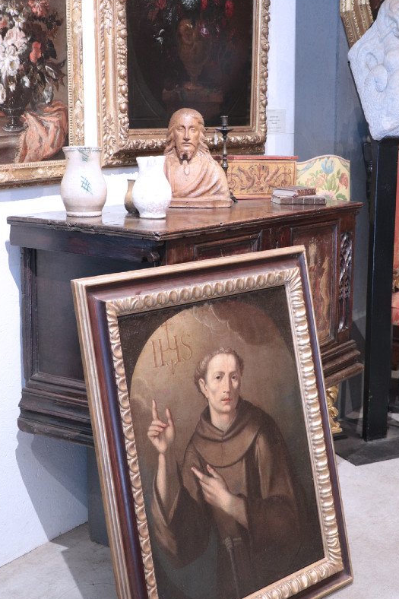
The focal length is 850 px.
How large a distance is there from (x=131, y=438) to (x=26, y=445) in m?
0.91

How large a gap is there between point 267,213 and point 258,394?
703 mm

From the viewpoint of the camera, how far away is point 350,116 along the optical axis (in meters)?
4.18

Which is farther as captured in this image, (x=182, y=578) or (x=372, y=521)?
(x=372, y=521)

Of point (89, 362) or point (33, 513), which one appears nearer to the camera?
point (89, 362)

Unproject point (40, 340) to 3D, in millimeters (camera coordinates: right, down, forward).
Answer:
(-554, 141, 2993)

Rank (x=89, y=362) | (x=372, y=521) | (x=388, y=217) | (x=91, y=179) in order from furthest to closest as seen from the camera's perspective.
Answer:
(x=388, y=217) → (x=372, y=521) → (x=91, y=179) → (x=89, y=362)

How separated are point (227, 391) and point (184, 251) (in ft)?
1.50

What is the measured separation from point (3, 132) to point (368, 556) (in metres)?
1.97

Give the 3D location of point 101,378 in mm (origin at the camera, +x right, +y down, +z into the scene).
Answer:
(-270, 219, 2366)

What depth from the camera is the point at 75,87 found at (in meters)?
3.03

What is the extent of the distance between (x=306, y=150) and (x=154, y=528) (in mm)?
2364

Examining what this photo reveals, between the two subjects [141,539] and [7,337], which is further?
[7,337]

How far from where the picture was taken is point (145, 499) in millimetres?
2409

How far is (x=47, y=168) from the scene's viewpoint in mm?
2995

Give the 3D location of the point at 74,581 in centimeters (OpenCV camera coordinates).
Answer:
(-43, 97, 299)

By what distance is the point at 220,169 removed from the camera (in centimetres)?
313

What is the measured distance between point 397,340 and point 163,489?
3.01 m

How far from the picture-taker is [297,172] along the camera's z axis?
12.0 ft

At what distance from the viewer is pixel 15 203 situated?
2960 millimetres

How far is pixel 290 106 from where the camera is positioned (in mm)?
4220

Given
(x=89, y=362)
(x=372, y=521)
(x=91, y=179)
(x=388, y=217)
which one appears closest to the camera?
(x=89, y=362)

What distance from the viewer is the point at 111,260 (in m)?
2.73
